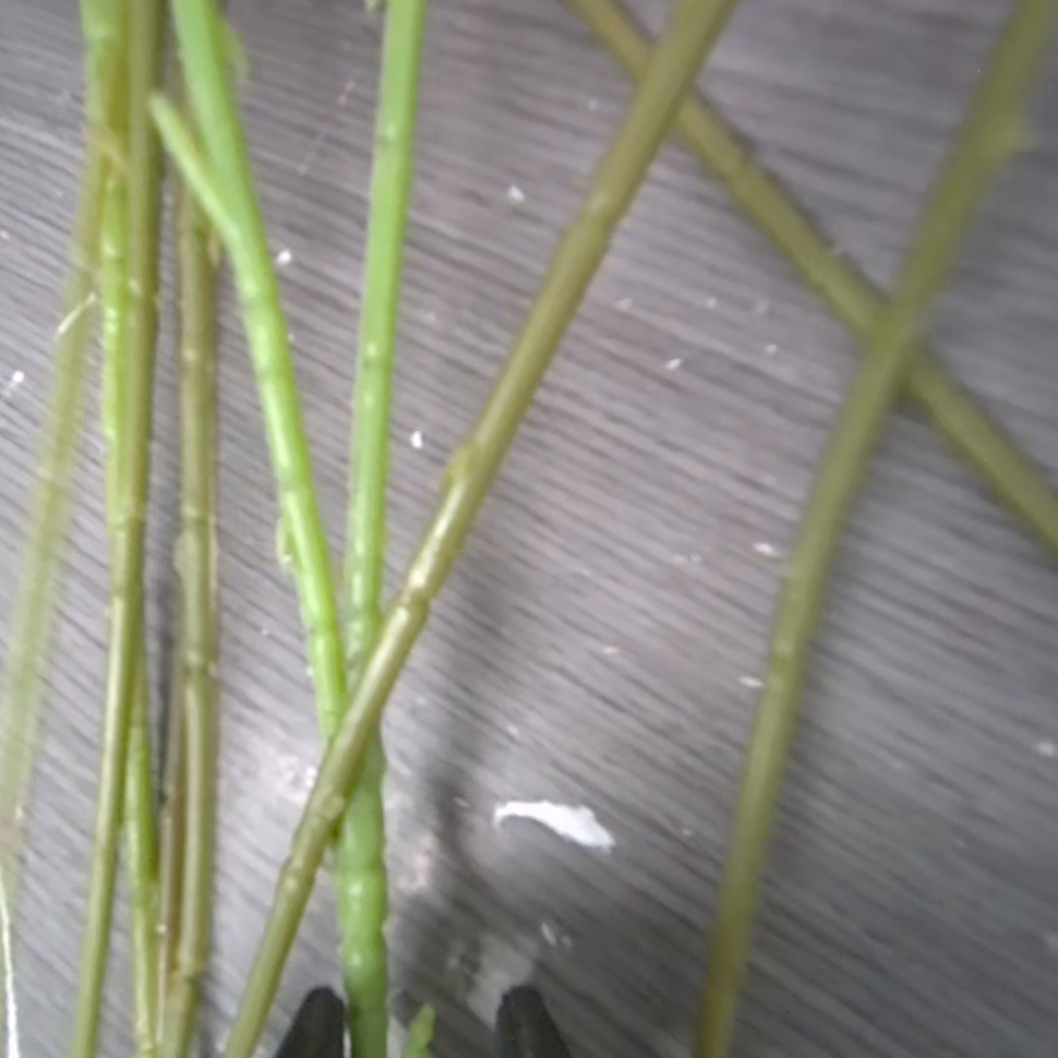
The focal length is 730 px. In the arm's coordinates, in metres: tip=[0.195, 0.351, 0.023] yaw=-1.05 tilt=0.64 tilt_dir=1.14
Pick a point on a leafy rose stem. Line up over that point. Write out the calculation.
Leafy rose stem: at (461, 490)
Going straight down, the gripper lands at: (448, 984)
Gap right in the picture ≈ 0.003 m
Gap up in the picture ≈ 0.065 m
Picture right, in the arm's axes = (cos(yaw), sin(yaw)) = (cos(-1.05), sin(-1.05)) = (0.498, -0.867)
Picture up, in the arm's axes = (-sin(yaw), cos(yaw)) = (0.867, 0.498)
Move = gap right × picture right + gap up × picture up = 0.003 × (0.498, -0.867) + 0.065 × (0.867, 0.498) = (0.058, 0.030) m
Target = tip + move = (0.195, 0.351) + (0.058, 0.030) = (0.253, 0.381) m
Distance to move = √(0.058² + 0.030²) = 0.065 m
Lined up already (within 0.02 m)? 0.065 ≥ 0.02, so no
